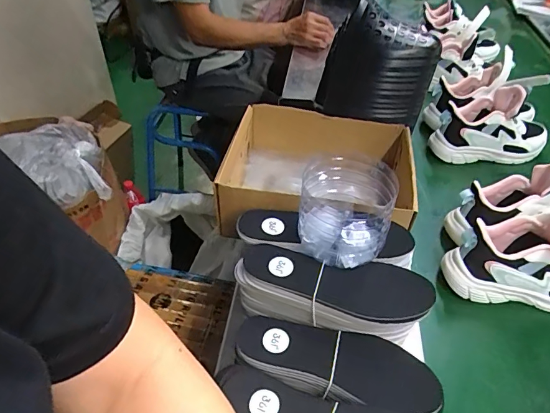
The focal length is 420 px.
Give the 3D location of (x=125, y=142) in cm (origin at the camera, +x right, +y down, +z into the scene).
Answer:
(-70.7, -30.2, 205.6)

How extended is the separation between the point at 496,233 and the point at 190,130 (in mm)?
1333

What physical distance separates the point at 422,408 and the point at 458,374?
15.7 cm

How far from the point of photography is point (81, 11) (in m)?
1.67

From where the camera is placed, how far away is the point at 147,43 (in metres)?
1.24

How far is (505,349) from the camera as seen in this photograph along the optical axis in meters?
0.53

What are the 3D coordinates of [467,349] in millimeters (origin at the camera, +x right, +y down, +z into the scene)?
(256, 189, 529)

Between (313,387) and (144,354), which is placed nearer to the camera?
(144,354)

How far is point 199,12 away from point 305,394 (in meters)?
0.97

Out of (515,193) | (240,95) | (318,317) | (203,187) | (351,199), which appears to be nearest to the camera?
(318,317)

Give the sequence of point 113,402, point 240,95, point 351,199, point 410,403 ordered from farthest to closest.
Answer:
point 240,95, point 351,199, point 410,403, point 113,402

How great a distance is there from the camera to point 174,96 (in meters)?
1.31

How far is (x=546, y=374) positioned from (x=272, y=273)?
375mm

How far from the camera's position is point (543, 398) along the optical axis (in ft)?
1.56

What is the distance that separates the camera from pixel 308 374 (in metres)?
0.41

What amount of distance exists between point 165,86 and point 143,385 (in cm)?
118.9

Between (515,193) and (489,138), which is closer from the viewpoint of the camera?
(515,193)

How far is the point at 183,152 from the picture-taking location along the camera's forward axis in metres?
1.79

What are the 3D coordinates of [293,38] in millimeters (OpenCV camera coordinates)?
(51, -437, 1098)

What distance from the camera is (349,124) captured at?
0.68 m

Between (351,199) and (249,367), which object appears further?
(351,199)

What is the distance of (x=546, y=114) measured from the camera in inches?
36.04

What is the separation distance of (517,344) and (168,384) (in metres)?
0.49
